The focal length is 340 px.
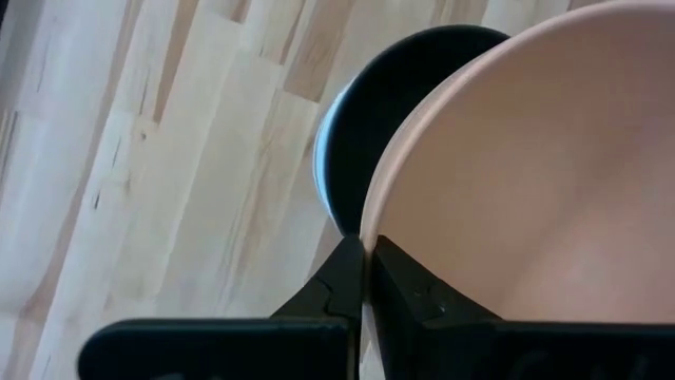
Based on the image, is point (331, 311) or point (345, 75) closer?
point (331, 311)

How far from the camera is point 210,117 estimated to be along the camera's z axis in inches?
12.74

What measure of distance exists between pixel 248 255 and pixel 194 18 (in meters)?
0.230

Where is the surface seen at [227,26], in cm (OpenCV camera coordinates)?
(-10.5, -15.5, 31.8)

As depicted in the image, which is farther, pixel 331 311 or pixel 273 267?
pixel 273 267

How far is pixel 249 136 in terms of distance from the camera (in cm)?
33.1

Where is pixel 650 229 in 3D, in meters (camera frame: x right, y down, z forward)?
(0.137, 0.016, 0.149)

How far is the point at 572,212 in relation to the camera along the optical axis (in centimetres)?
14.8

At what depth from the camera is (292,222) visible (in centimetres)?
34.7

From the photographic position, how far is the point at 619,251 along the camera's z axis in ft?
0.495

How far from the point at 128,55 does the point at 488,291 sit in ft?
1.130

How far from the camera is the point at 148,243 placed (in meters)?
0.325

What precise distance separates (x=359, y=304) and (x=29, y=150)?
37.0 cm

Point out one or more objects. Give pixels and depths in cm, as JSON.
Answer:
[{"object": "black bowl", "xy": [369, 116], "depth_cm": 19.2}]

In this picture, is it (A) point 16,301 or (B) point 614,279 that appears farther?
(A) point 16,301

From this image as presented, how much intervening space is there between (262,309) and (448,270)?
263mm

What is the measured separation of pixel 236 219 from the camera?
1.106 ft

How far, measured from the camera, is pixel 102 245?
1.046 feet
